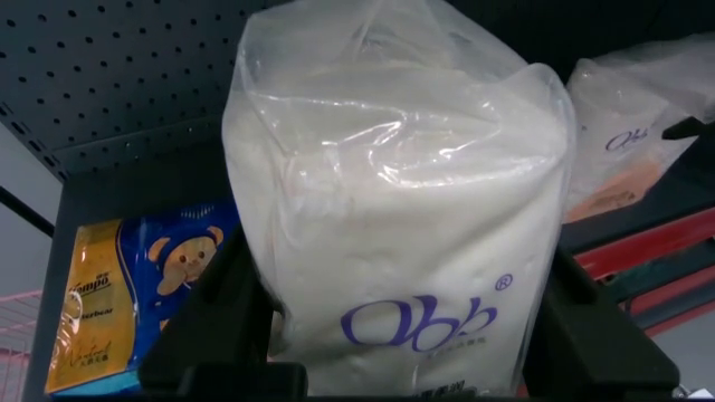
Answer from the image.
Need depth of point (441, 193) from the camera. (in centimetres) 6.9
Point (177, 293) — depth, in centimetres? 27.3
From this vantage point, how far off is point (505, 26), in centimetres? 46.7
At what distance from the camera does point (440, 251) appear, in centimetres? 7.5
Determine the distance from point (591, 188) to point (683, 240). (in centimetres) 14.1
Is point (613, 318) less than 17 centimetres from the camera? yes
